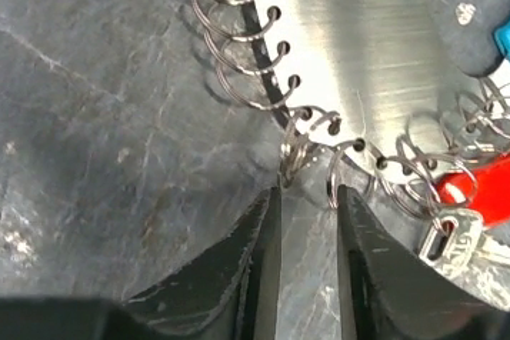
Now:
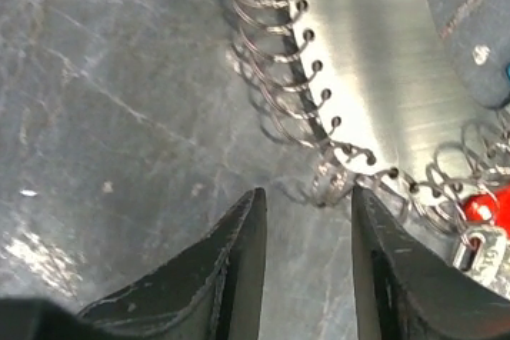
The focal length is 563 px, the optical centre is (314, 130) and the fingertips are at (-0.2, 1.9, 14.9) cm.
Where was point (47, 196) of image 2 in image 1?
out of view
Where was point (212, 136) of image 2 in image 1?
[143, 91]
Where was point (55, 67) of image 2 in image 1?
out of view
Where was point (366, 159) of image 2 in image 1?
[328, 128]
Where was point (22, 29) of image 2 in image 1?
out of view
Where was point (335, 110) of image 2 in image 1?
[293, 68]
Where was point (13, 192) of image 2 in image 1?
out of view
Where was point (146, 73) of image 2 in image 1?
[61, 10]
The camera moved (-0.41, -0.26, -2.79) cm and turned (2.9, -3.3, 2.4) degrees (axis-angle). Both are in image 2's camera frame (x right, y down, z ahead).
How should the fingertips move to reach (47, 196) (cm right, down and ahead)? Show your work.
In image 1: out of view, so can't triangulate
Estimated depth ≈ 16.0 cm
Right of the camera = (x - centre x) × depth / focal length = (47 - 314) × 16.0 / 563 = -7.6 cm
Down from the camera = (y - centre y) × depth / focal length = (196 - 130) × 16.0 / 563 = 1.9 cm
Offset = (right, down, depth) - fingertips = (-7.6, 1.9, 16.0) - (-0.2, 1.9, 14.9) = (-7.4, 0.0, 1.1) cm
Is that point where the fingertips would close? no
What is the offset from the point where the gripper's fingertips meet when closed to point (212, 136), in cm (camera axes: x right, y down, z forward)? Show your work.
In image 1: (143, 91)
Lens distortion: small
With the camera's turn undone = (143, 91) rotated by (-2.9, 3.3, -2.4) degrees = (177, 126)
Parallax in x = 177 - 212 = -35 px
Pixels from centre = 177 - 314 = -137 px
Depth = (focal length × move right - pixels from centre × move ahead) / parallax = (563 × (-0.41) - (-137) × (-2.79)) / (-35) = (-230.83 - 382.23) / (-35) = -613.06 / (-35) = 17.5 cm
Right of the camera = (x - centre x) × depth / focal length = (212 - 314) × 17.5 / 563 = -3.2 cm
Down from the camera = (y - centre y) × depth / focal length = (136 - 130) × 17.5 / 563 = 0.2 cm
Offset = (right, down, depth) - fingertips = (-3.2, 0.2, 17.5) - (-0.2, 1.9, 14.9) = (-3.0, -1.7, 2.6) cm
Is that point where the fingertips would close? no
